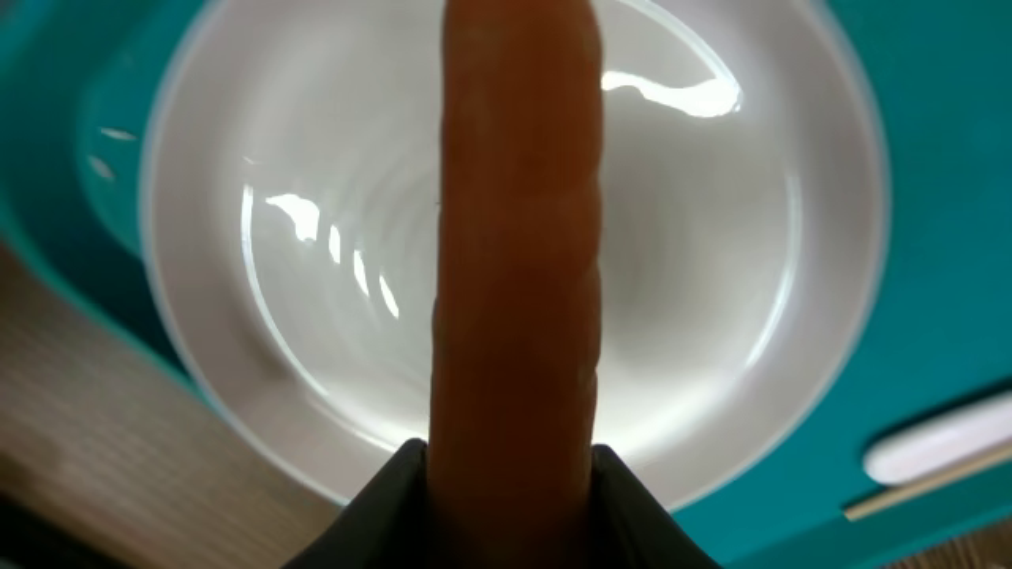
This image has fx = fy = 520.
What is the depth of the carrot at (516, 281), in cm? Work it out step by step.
True size ≈ 2.3 cm
Edge pixels: (439, 279), (599, 285)
Size in the image = √((599 - 439)² + (285 - 279)²) = 160 px
Depth = focal length · true size / size in the image = 520 · 2.3 / 160 = 7.5 cm
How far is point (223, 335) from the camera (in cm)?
15.6
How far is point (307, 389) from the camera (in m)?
0.173
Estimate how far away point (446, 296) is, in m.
0.074
